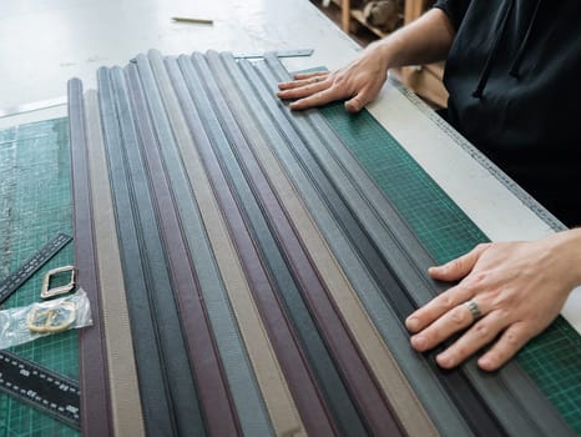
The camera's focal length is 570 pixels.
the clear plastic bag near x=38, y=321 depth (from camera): 56.4 cm
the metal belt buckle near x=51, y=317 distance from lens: 56.3 cm
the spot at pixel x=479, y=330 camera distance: 51.9 cm
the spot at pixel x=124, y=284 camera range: 58.5 cm
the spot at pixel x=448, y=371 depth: 50.5 cm
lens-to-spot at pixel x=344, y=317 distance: 54.5 cm
